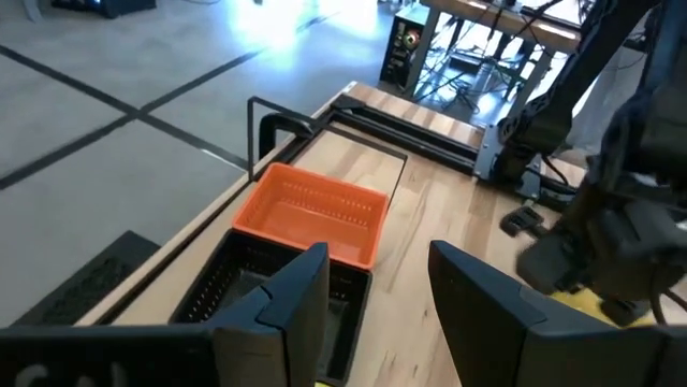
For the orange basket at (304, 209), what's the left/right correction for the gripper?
Left 6.8cm
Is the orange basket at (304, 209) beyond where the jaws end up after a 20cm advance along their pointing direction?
Yep
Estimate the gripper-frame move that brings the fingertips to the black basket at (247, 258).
Left 11.9cm, then down 13.6cm, then forward 23.4cm
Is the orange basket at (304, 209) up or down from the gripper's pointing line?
Down
